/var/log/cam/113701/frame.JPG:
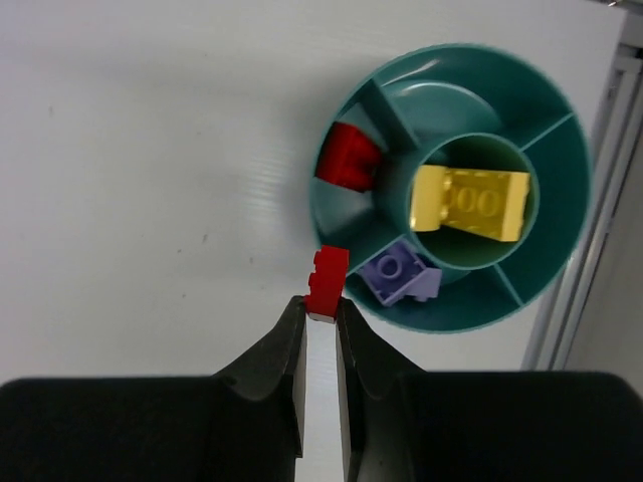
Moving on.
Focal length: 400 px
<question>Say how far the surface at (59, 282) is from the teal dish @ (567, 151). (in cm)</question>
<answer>35.0 centimetres</answer>
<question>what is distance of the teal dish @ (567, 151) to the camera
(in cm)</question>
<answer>20.9 centimetres</answer>
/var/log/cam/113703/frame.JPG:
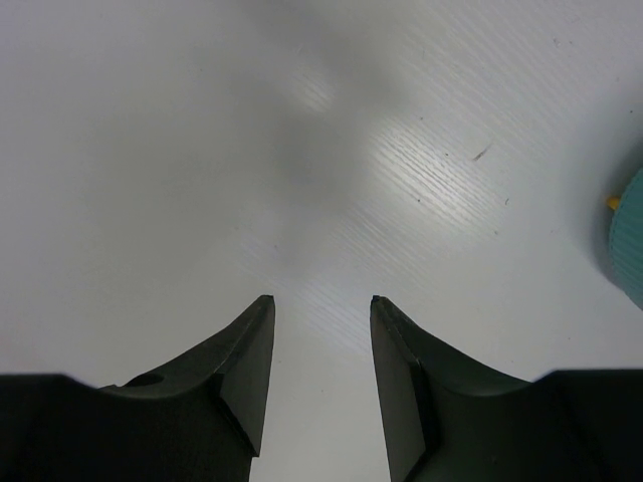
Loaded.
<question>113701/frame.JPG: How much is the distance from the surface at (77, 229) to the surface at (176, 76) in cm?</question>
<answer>13.3 centimetres</answer>
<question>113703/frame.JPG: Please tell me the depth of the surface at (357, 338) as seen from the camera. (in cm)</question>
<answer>31.5 centimetres</answer>
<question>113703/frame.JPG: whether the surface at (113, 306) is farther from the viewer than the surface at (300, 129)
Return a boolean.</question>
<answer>true</answer>
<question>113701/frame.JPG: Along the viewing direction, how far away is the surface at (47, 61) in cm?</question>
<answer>26.2 centimetres</answer>
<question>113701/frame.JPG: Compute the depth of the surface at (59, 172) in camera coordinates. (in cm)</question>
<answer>27.8 centimetres</answer>
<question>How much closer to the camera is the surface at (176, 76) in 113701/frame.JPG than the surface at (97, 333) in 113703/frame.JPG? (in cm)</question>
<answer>5.5 centimetres</answer>
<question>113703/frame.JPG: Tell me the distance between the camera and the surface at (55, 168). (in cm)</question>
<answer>27.1 centimetres</answer>
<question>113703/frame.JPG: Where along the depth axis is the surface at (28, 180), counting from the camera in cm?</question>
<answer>27.5 centimetres</answer>
